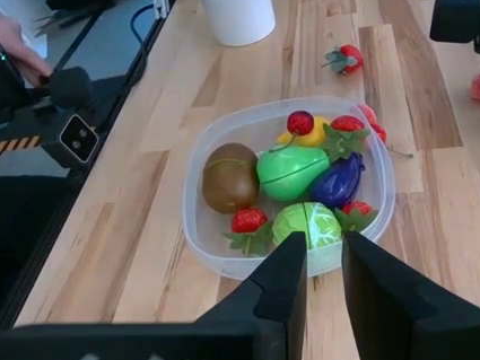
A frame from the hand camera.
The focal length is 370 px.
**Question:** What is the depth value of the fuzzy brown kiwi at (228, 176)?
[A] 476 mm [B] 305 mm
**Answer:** B

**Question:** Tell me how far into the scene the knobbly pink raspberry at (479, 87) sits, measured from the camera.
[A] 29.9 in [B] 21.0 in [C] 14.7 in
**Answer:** C

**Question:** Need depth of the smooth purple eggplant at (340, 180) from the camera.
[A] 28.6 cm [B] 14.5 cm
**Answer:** A

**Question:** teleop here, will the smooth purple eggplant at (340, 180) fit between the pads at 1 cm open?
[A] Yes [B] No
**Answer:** B

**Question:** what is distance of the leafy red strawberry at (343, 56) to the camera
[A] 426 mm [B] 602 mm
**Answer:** A

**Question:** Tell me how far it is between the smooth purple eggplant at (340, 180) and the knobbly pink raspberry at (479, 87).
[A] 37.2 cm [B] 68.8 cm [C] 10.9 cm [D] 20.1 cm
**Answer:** D

